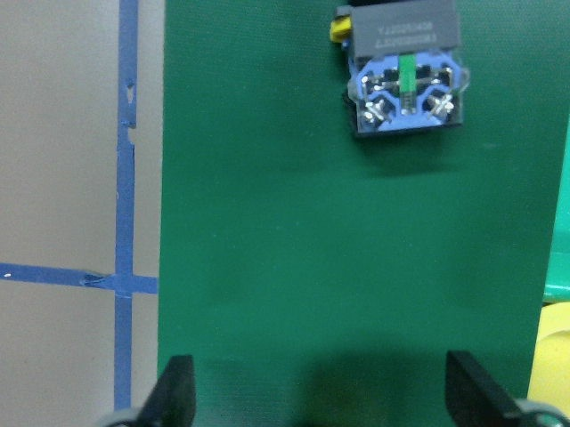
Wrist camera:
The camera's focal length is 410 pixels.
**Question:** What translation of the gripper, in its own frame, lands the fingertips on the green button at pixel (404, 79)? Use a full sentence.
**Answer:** Reaching the green button at pixel (404, 79) means the fingers travel 2.5 centimeters right, 10.2 centimeters up and 1.9 centimeters back.

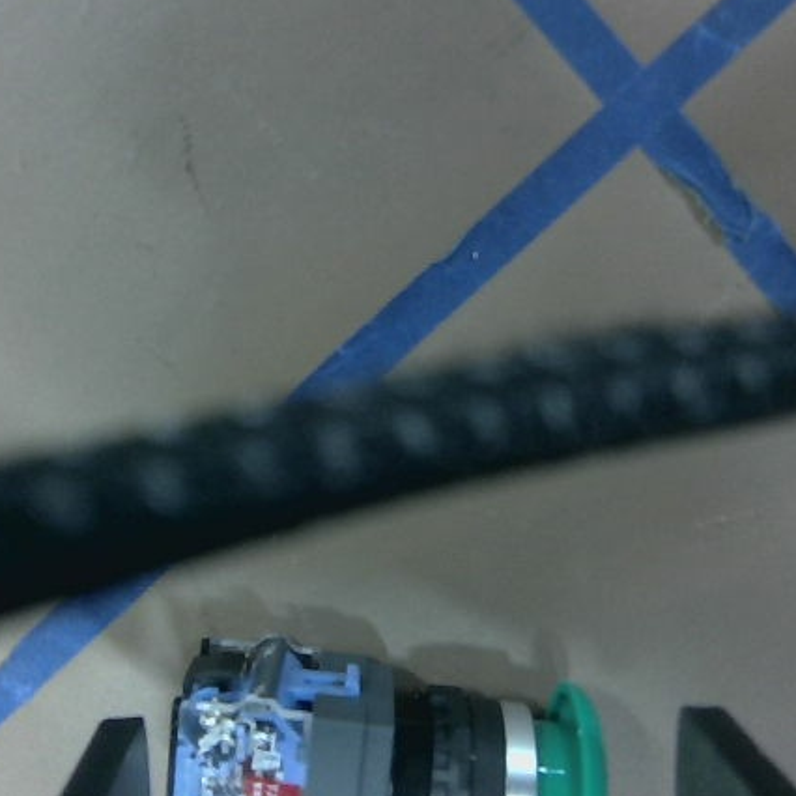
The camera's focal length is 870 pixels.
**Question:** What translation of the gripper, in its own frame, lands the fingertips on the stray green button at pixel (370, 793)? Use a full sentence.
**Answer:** Reaching the stray green button at pixel (370, 793) means the fingers travel 0.6 centimeters left, 0.8 centimeters down and 0.6 centimeters back.

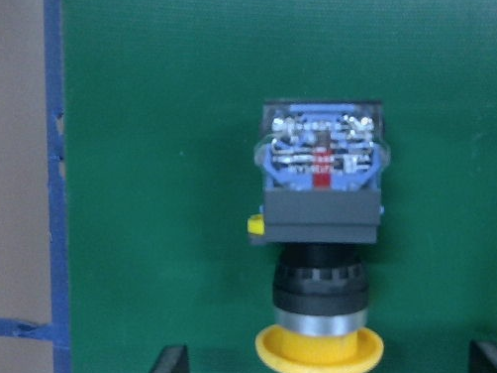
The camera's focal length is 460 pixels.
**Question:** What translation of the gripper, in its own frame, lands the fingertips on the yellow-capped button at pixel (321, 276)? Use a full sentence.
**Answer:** Reaching the yellow-capped button at pixel (321, 276) means the fingers travel 0.4 centimeters left, 3.7 centimeters up and 2.9 centimeters back.

